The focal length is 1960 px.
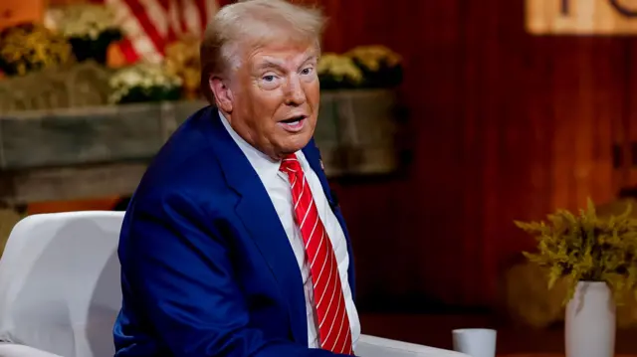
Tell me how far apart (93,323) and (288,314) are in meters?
0.81

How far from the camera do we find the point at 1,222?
23.5ft

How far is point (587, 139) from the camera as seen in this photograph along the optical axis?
342 inches

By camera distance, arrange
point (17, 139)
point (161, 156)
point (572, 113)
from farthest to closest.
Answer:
point (572, 113), point (17, 139), point (161, 156)

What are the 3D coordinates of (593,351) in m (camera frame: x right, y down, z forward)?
(0.58, 0.37, 4.13)

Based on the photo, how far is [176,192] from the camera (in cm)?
316

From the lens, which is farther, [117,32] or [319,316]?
[117,32]

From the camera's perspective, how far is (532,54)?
8.77m

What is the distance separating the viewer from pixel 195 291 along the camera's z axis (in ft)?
10.2

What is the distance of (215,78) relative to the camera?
11.0 ft

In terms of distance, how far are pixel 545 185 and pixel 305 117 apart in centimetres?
558

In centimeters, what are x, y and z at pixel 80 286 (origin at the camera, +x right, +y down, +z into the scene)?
(-48, 22, 393)

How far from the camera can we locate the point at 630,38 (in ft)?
27.8

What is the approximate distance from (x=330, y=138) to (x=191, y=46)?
84cm

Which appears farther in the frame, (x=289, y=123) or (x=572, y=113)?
(x=572, y=113)

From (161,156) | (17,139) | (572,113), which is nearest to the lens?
(161,156)

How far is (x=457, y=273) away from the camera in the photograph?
30.5ft

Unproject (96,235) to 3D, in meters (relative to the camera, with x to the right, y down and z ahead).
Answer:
(-0.45, 0.11, 3.96)

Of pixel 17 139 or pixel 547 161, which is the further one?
pixel 547 161

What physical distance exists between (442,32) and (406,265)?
1237 mm

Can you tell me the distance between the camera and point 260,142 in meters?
3.37

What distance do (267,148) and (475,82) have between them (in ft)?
18.6

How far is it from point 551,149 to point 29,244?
17.3ft
